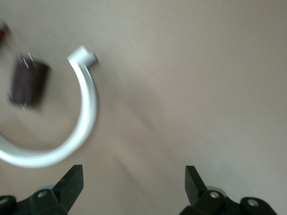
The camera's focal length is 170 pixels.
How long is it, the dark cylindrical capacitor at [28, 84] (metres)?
0.061 m
